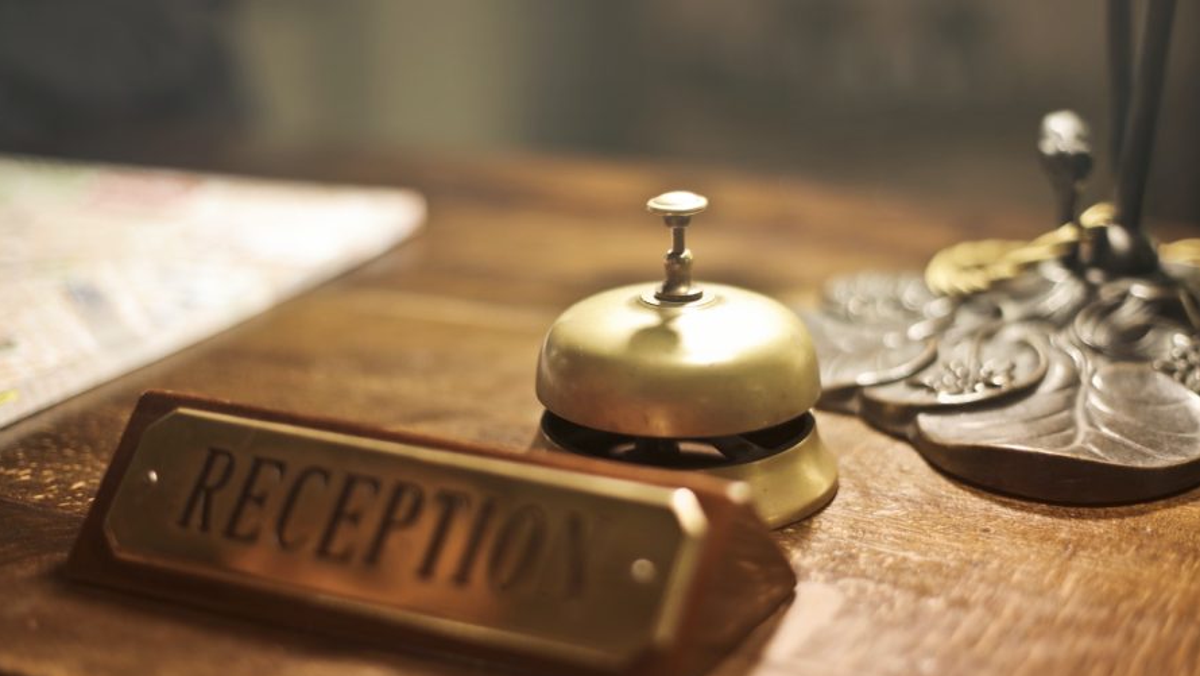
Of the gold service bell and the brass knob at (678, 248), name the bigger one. the gold service bell
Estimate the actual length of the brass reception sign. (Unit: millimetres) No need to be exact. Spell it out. one hundred eighty-one millimetres
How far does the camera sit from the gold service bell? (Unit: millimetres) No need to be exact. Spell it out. five hundred six millimetres
